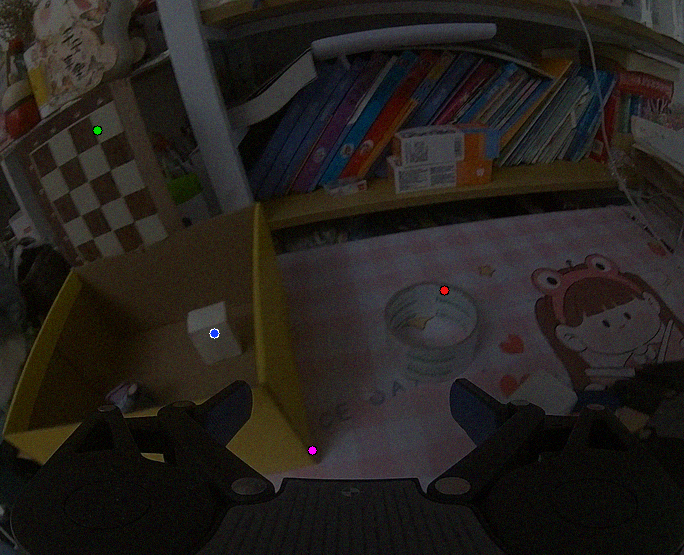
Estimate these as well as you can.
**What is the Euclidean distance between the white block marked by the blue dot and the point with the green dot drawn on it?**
23.1 cm

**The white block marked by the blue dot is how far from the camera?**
30.7 cm

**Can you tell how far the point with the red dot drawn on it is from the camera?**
31.2 cm

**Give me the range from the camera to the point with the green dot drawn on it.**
24.6 cm

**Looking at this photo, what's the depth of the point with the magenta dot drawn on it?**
23.6 cm

